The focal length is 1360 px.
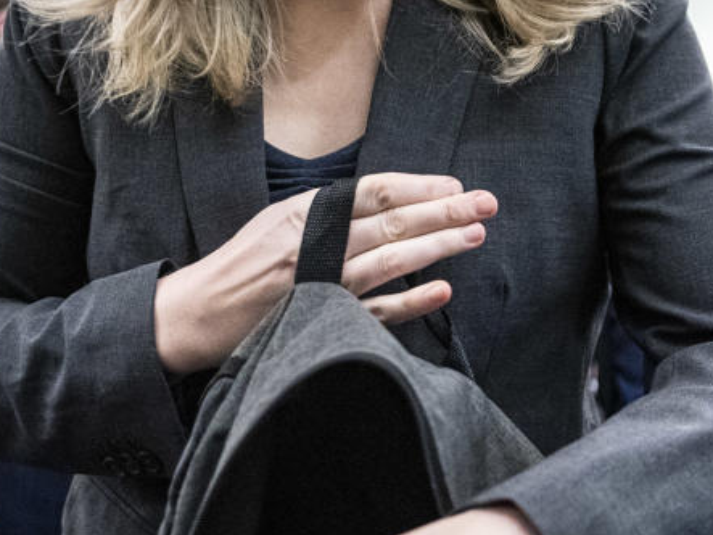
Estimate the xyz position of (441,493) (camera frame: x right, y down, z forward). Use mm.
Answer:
(35, 90, 556)

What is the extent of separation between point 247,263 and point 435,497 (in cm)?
19

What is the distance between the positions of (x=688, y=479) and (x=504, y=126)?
0.87ft

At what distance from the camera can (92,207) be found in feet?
2.88

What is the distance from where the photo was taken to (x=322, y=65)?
2.90ft

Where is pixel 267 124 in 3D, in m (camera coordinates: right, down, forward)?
(-0.06, -0.09, 0.86)

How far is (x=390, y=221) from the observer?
68 centimetres

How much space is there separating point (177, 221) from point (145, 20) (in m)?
0.13

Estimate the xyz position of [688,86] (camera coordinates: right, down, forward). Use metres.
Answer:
(0.20, -0.11, 0.82)

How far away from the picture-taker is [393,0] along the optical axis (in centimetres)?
86

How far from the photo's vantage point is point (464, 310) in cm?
78

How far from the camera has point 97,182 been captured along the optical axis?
0.85 m

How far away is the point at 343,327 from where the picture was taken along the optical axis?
1.86 ft

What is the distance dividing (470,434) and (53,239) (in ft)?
1.28

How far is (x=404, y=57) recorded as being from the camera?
83 centimetres

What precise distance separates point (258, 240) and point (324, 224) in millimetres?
39

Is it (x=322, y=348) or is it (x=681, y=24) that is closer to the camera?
(x=322, y=348)

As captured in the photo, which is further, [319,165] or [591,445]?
[319,165]

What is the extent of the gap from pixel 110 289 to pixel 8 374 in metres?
0.08

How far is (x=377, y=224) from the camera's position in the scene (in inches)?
27.0

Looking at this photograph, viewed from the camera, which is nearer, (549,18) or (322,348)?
(322,348)
